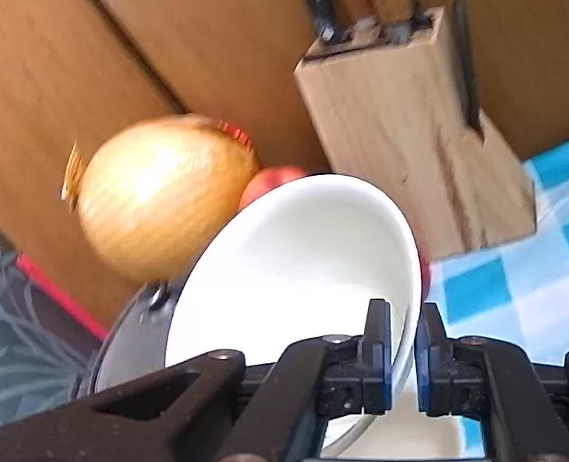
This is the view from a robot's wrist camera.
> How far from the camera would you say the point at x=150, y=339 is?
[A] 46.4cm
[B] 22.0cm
[A]
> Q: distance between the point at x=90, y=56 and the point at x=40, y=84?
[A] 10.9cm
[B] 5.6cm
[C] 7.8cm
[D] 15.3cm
[C]
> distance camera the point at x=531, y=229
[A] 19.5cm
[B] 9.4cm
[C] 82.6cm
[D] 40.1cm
[D]
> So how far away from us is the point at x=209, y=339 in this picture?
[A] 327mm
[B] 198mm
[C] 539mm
[B]
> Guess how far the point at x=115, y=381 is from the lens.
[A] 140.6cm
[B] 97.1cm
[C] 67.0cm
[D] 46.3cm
[D]
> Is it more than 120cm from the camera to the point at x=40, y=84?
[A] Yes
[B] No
[B]
